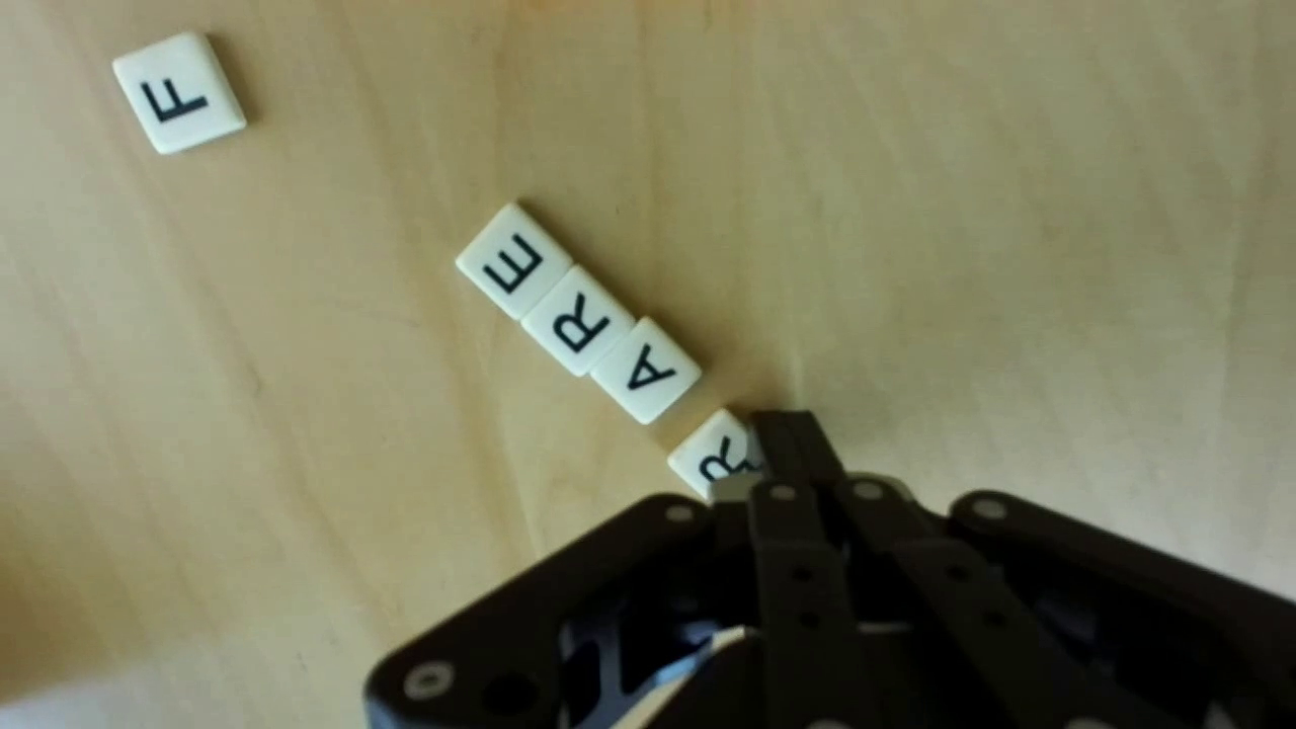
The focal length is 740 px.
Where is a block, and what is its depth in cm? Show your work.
Location: (173, 82)
Opposite edges: (136, 114), (223, 72)
Span in pixels = √((223 - 136)² + (114 - 72)²) = 97 px
Real span ≈ 2.0 cm
Distance = focal length · real span / span in pixels = 740 · 2.0 / 97 = 15.3 cm
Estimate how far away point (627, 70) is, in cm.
14.7
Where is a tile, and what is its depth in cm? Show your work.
Location: (645, 373)
Opposite edges: (618, 401), (675, 343)
Span in pixels = √((675 - 618)² + (401 - 343)²) = 81 px
Real span ≈ 1.8 cm
Distance = focal length · real span / span in pixels = 740 · 1.8 / 81 = 16.4 cm
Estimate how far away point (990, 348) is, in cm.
16.4
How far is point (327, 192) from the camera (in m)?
0.156
